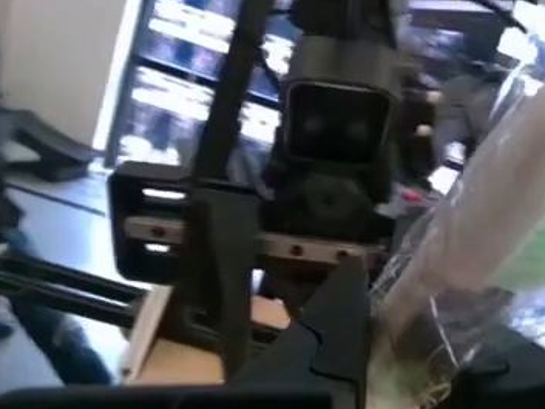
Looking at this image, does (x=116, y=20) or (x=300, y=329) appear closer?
(x=300, y=329)

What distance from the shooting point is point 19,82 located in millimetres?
3144

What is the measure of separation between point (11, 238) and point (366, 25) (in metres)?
0.574

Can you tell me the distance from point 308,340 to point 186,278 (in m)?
0.162

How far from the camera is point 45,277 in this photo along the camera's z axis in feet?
2.227

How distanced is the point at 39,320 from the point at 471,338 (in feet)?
5.051

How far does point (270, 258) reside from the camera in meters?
0.228

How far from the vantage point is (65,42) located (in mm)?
3095

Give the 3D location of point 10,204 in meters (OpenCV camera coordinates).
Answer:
(-0.316, -0.001, 0.648)

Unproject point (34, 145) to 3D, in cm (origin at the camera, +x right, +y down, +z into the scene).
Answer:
(-134.8, -34.1, 302.7)

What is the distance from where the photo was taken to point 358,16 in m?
0.245

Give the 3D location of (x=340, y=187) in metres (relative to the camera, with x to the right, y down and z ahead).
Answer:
(0.032, -0.008, 0.226)

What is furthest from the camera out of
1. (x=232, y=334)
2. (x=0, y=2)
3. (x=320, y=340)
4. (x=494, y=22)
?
(x=0, y=2)

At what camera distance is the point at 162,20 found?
10.451ft

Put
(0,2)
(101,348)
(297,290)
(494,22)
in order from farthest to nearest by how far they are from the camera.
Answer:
1. (0,2)
2. (101,348)
3. (494,22)
4. (297,290)

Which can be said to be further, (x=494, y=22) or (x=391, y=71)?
(x=494, y=22)

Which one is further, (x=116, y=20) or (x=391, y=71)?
(x=116, y=20)

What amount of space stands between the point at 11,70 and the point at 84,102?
1.412 ft

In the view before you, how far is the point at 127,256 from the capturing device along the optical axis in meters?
0.241

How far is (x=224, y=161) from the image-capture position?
592mm

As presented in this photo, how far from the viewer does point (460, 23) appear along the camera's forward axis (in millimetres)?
1105

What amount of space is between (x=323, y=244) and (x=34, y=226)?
2.571 meters

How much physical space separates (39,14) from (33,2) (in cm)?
7.2
